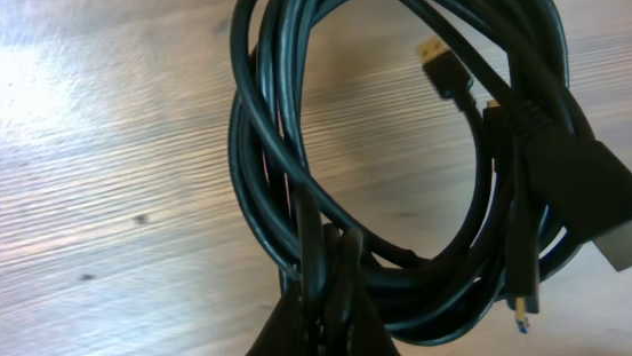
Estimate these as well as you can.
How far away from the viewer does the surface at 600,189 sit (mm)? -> It's roughly 102 mm from the lens.
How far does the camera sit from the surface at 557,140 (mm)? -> It's 109 mm away.
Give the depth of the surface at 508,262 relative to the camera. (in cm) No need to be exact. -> It's 11 cm away.
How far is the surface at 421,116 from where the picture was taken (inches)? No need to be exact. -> The surface at 421,116 sits about 8 in away.
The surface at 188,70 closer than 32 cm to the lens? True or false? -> true
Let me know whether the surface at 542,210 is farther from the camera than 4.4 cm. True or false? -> true
